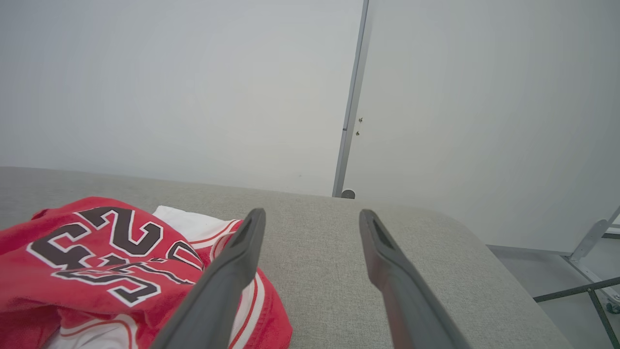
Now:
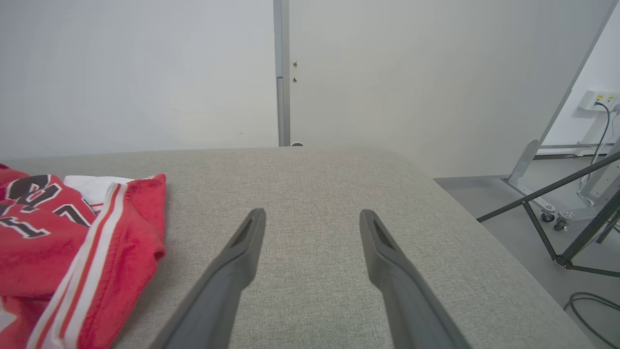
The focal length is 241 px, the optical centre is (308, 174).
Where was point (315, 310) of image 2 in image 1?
out of view
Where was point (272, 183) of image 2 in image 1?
[339, 242]
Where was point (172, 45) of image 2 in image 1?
[256, 94]
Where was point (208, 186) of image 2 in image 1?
[280, 236]
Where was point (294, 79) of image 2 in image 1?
[357, 133]
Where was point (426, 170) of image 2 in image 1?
[479, 235]
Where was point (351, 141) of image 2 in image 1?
[403, 195]
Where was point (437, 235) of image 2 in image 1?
[510, 331]
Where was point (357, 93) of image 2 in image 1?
[415, 151]
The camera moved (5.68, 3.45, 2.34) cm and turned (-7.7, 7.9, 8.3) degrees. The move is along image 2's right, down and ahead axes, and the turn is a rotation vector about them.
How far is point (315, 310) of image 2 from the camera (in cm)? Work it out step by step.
Same point in image 1: out of view, so can't triangulate
Estimated depth ≈ 19.9 cm
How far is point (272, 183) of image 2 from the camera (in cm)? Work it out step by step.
Same point in image 1: (339, 242)
Lens distortion: small
Corrected for the turn = (339, 242) rotated by (7.7, -7.9, -8.3) degrees = (312, 205)
Shift in x = 312 − 272 = 40 px
Pixels from centre = 312 − 308 = 4 px
Depth = (focal length × move right − pixels from centre × move ahead) / shift = (241 × 5.68 − 4 × 2.34) / 40 = (1368.88 − 9.36) / 40 = 1359.52 / 40 = 34.0 cm
